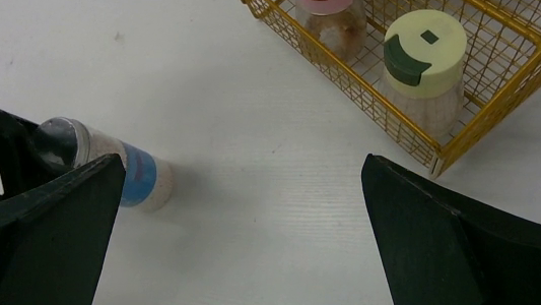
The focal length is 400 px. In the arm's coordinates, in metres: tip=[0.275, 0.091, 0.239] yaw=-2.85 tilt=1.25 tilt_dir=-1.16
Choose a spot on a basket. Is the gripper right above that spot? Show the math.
Basket: pixel (515, 24)
Spot straight below the gripper: (335, 221)
Gap right in the picture ≈ 0.127 m
Gap up in the picture ≈ 0.087 m
Picture right, in the arm's axes = (cos(yaw), sin(yaw)) = (cos(-2.85), sin(-2.85)) = (-0.958, -0.287)
Picture up, in the arm's axes = (-sin(yaw), cos(yaw)) = (0.287, -0.958)
Move = gap right × picture right + gap up × picture up = 0.127 × (-0.958, -0.287) + 0.087 × (0.287, -0.958) = (-0.097, -0.120) m
Target = tip + move = (0.275, 0.091) + (-0.097, -0.120) = (0.178, -0.029) m
Distance to move = √((-0.097)² + (-0.120)²) = 0.154 m
Lined up (within 0.02 m)? 0.154 ≥ 0.02, so no
